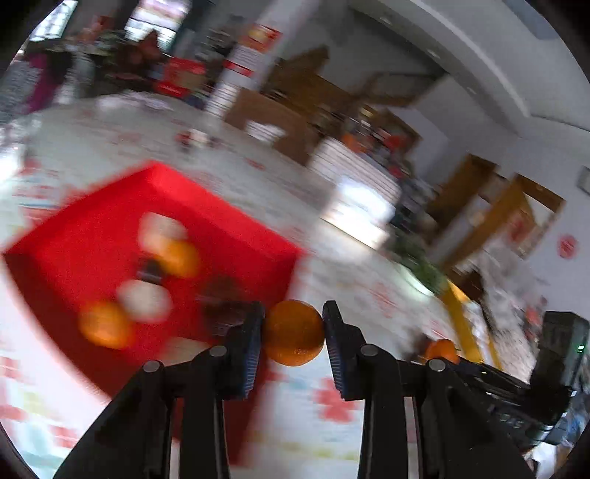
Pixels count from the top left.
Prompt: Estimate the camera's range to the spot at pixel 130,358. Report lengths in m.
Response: 0.11

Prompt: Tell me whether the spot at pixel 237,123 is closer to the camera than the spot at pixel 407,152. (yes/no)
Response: yes

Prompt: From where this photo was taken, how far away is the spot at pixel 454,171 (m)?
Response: 3.17

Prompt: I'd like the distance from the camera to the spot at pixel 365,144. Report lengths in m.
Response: 2.65

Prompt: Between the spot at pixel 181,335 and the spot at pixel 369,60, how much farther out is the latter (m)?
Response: 3.12

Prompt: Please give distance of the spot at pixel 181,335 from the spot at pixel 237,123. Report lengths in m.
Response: 0.88

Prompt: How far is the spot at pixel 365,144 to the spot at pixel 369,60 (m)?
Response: 2.64

